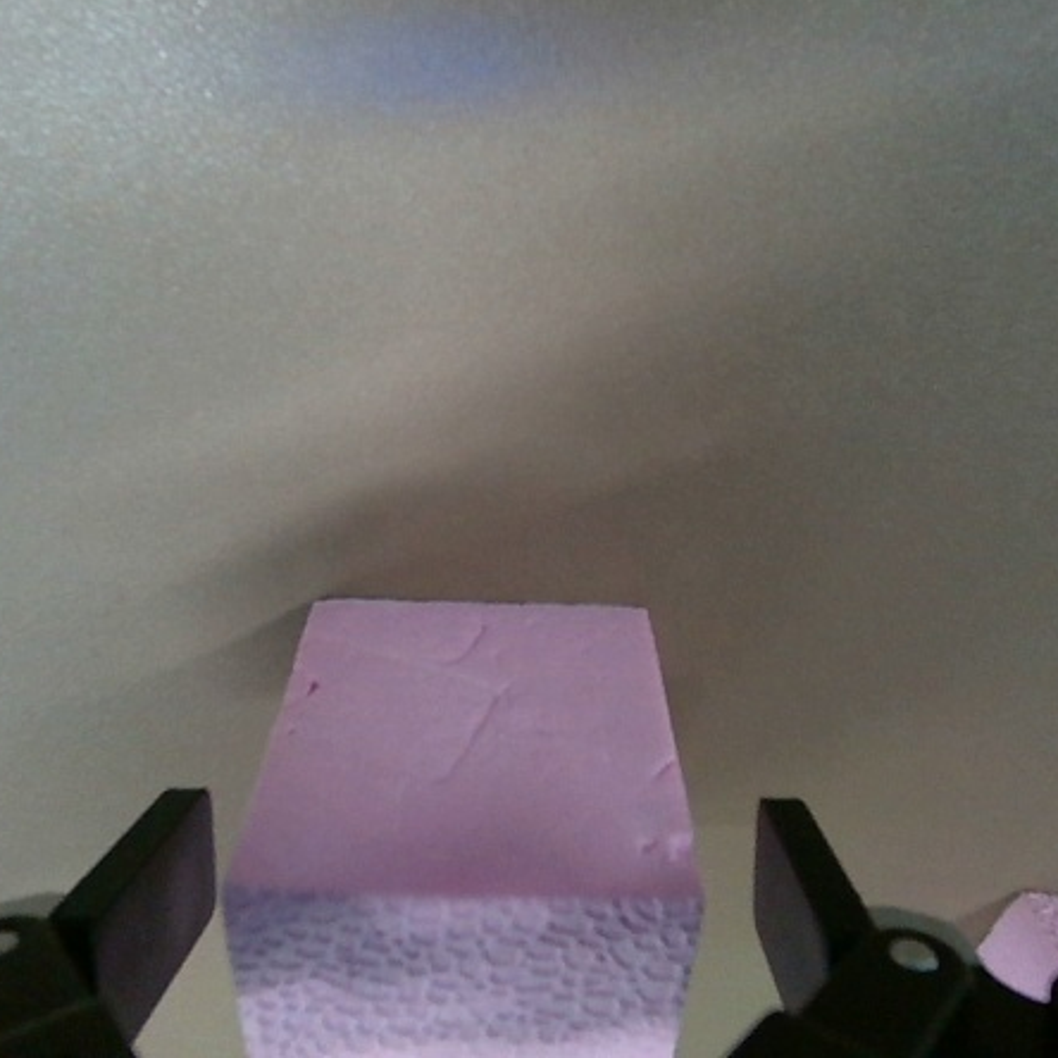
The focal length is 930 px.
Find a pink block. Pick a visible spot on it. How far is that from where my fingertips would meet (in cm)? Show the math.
Where the fingertips would meet: at (485, 845), depth ≈ 16.4 cm
Pink block: at (465, 878), depth ≈ 11.5 cm
Forward = object depth - fingertip depth = 11.5 - 16.4 = -4.9 cm
Right of the fingertips ≈ 0.1 cm
Down from the fingertips ≈ -1.5 cm
Straight-line distance = sqrt(forward^2 + right^2 + down^2) = sqrt((-4.9)^2 + 0.1^2 + (-1.5)^2) = 5.1 cm
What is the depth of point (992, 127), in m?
0.130
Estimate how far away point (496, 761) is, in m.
0.133
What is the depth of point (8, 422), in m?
0.147
